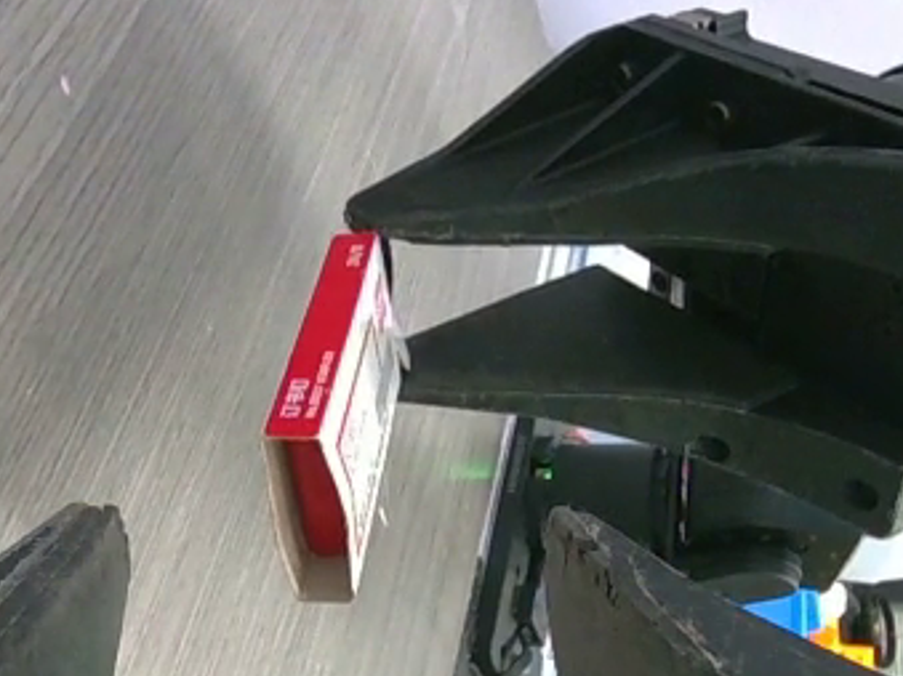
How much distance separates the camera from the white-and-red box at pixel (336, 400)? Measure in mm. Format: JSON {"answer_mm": 173}
